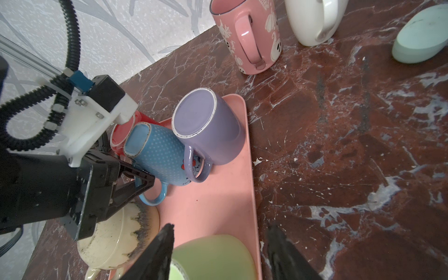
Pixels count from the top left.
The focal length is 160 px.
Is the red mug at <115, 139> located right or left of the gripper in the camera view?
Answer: left
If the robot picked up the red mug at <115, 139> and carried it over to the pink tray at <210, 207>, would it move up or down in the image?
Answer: down
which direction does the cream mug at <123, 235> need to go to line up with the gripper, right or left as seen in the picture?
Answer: right
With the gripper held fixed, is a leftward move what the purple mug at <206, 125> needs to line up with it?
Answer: no
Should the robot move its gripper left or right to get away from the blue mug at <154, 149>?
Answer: right
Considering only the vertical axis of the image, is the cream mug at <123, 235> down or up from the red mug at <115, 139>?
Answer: down
